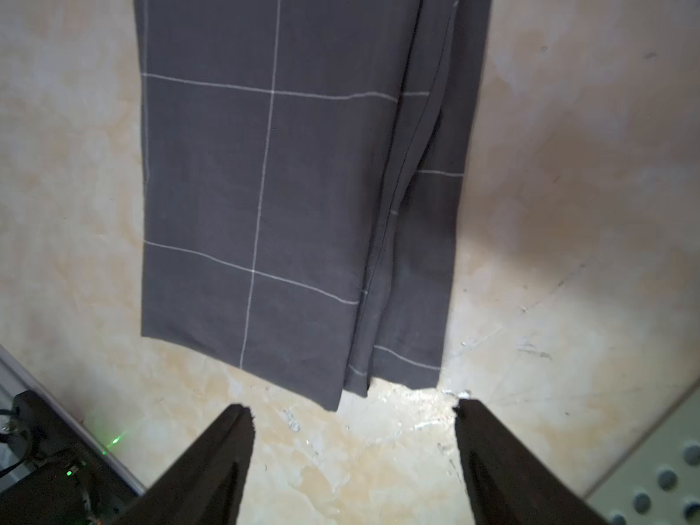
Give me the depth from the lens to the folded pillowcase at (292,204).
17.0 cm

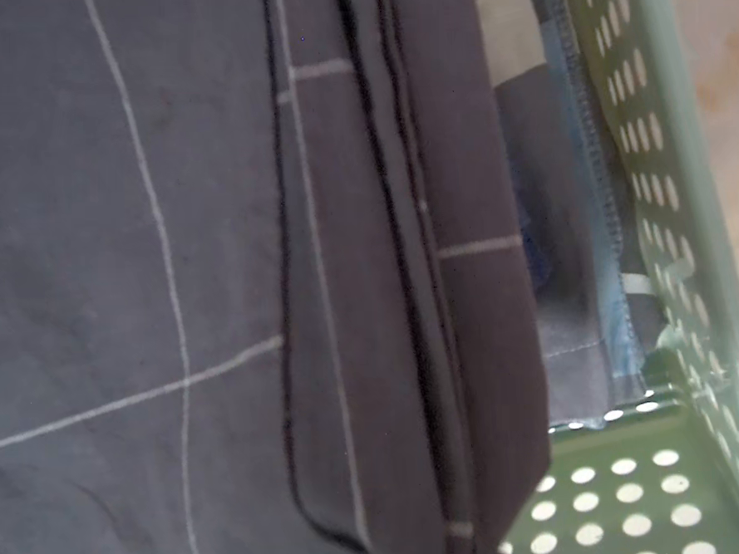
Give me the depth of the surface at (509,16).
15.9 cm

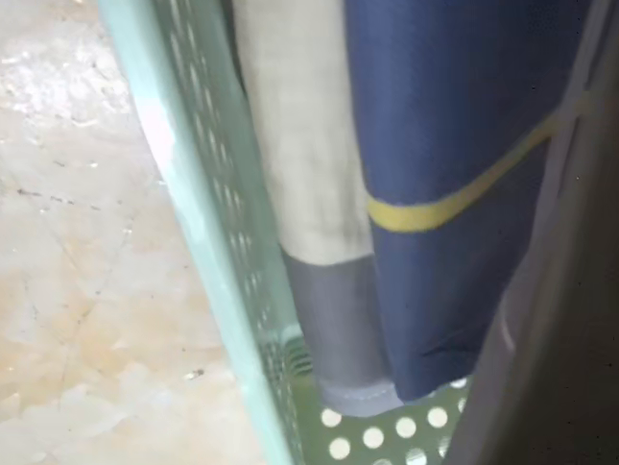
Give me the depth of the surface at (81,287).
23.0 cm

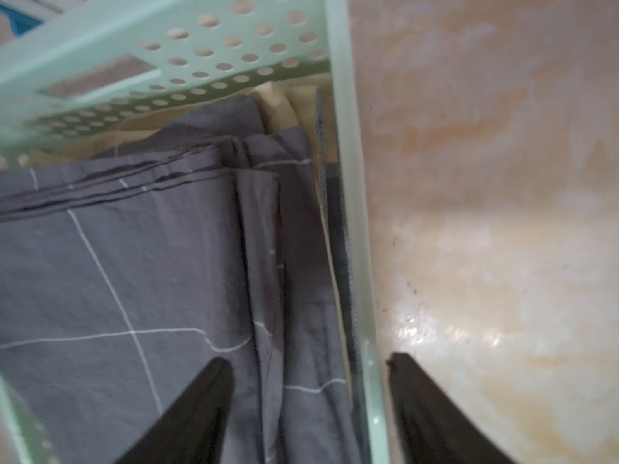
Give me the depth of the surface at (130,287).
12.7 cm

